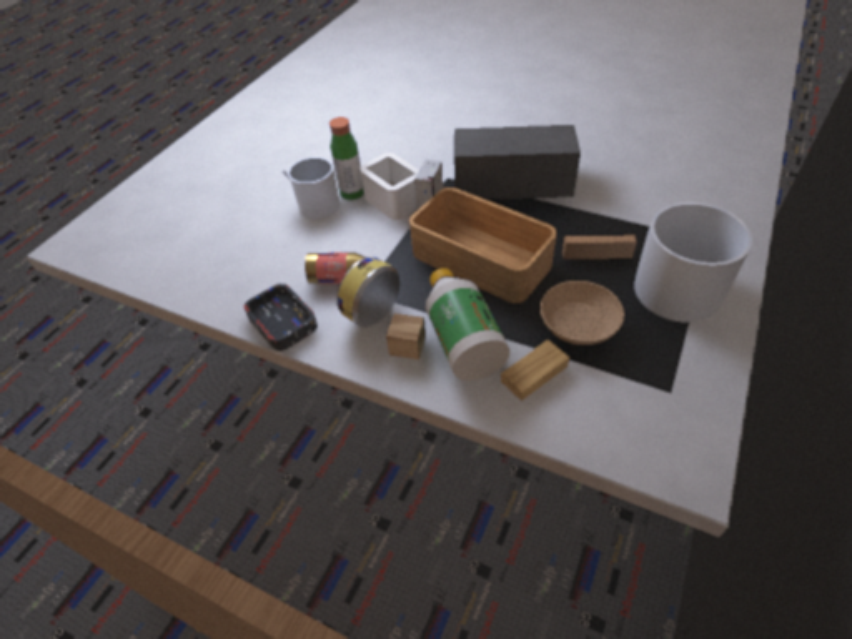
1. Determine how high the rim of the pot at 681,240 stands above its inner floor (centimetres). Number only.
9.5
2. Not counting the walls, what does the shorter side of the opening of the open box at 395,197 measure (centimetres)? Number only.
4.6
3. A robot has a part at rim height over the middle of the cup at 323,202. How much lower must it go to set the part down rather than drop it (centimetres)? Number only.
6.0
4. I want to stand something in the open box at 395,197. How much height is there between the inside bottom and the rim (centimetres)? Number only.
4.7
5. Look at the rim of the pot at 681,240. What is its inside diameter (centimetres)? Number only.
10.4
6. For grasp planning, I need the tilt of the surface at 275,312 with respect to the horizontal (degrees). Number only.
0
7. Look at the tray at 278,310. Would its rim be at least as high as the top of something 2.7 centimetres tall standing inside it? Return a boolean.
False
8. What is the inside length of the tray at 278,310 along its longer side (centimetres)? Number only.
8.0
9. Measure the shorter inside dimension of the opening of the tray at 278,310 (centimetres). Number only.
5.6
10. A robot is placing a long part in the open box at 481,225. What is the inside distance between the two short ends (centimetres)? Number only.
17.4
